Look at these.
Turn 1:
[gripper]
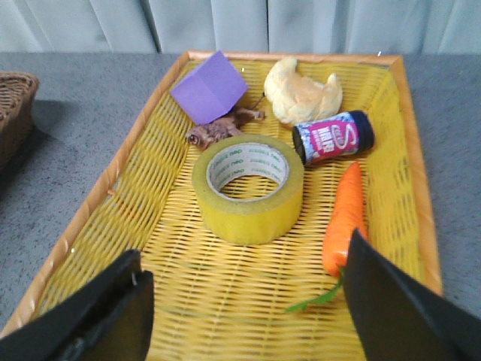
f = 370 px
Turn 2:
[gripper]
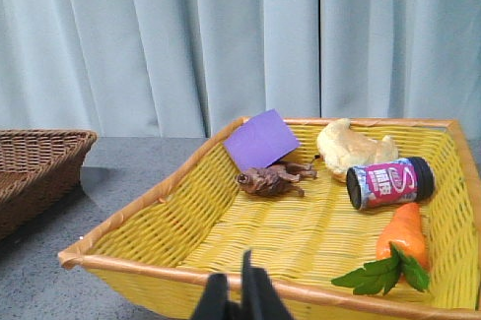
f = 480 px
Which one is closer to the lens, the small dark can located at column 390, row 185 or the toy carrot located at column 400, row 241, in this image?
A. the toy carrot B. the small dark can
A
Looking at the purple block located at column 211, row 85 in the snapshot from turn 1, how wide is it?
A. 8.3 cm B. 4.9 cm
A
